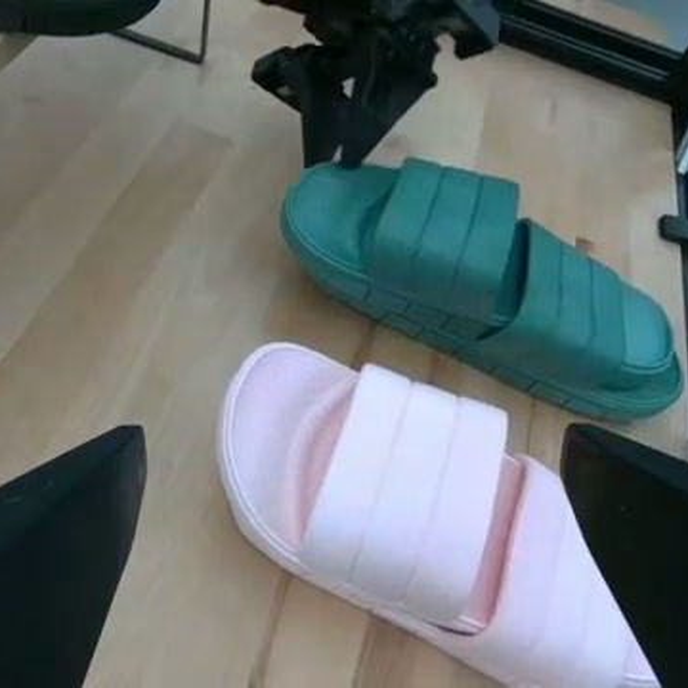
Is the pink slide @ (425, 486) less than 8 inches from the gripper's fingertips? yes
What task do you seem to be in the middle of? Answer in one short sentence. I seem to be handling or tidying slide sandals on the floor.
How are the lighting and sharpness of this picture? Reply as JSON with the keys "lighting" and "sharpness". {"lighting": "bright enough to see clearly", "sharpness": "slightly soft"}
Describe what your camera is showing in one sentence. Green and pale pink slide sandals lie on a light wood floor, with a black gripper touching the green ones at the top and the dark fingers of my own gripper at the left and right edges.
